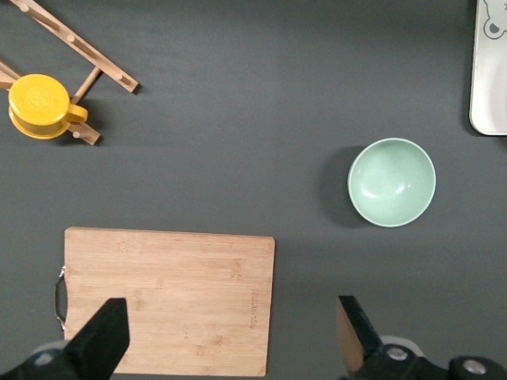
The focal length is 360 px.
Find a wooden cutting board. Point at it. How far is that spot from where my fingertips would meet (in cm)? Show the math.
Where the fingertips would meet: at (233, 319), depth: about 16.4 cm
Wooden cutting board: at (196, 290), depth: about 58.1 cm
Ahead = object depth - fingertip depth = 58.1 - 16.4 = 41.7 cm
Right of the fingertips: about -8.7 cm
Down from the fingertips: about 11.1 cm
Distance = sqrt(ahead^2 + right^2 + down^2) = sqrt(41.7^2 + (-8.7)^2 + 11.1^2) = 44.0 cm
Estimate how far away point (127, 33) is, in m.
0.550
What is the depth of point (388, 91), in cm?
58.1
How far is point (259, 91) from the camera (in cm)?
57.0
